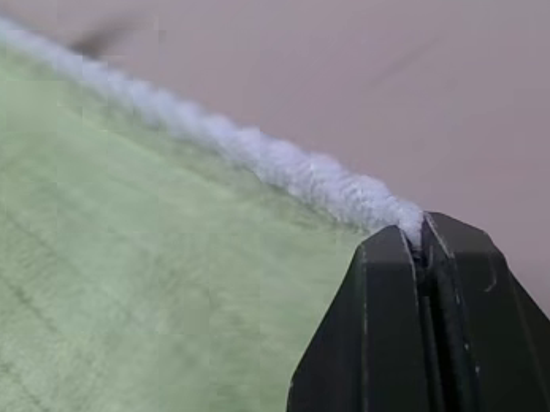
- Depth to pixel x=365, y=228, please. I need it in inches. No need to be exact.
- around 4in
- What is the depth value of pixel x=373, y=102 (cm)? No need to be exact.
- around 19cm
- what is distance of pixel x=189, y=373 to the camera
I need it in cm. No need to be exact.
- around 12cm
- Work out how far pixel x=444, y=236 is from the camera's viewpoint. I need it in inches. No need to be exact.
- around 3in
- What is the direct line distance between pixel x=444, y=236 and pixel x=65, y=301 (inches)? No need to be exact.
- around 4in
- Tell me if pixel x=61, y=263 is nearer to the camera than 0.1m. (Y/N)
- N
